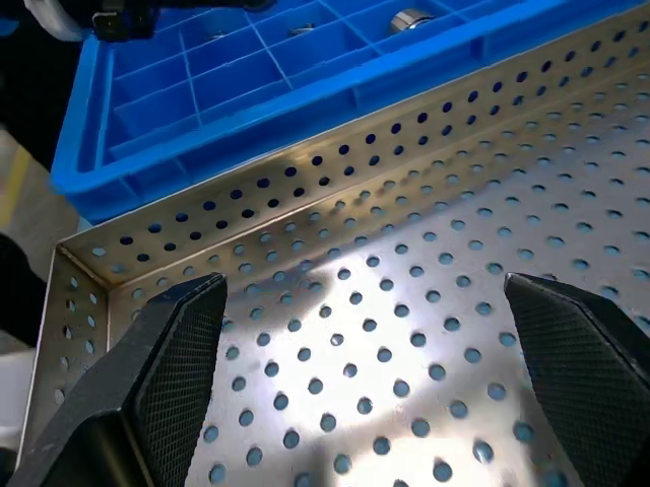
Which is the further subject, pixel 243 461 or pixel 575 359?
pixel 243 461

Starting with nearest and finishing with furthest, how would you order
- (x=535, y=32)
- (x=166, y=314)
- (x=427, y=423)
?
(x=166, y=314) < (x=427, y=423) < (x=535, y=32)

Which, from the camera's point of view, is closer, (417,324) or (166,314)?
(166,314)

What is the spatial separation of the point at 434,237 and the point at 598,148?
10.3 centimetres

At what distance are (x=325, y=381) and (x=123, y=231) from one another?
0.408 ft

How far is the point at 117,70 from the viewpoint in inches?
13.22

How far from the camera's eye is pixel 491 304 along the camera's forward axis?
16.6 cm

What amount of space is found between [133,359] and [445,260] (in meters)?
0.152

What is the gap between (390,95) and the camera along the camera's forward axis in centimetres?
20.5

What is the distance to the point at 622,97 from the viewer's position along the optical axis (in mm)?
228

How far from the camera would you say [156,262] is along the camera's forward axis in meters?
0.217

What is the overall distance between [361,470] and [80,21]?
24.6 cm

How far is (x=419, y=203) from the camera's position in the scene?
0.211 metres

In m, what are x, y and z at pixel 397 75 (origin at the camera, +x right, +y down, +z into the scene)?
(0.039, -0.085, 0.199)

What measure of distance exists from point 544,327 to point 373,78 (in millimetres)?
146

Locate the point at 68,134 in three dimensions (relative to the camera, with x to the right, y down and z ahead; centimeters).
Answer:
(-14.7, -6.5, 23.2)

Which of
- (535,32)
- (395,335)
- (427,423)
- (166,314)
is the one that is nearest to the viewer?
(166,314)

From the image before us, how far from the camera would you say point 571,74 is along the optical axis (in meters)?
0.229

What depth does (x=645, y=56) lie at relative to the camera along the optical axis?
240 mm

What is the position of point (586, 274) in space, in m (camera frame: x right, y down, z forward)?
(0.112, 0.012, 0.165)

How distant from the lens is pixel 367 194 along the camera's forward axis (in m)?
0.224

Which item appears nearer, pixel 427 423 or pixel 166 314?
pixel 166 314

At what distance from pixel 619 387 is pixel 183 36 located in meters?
0.384
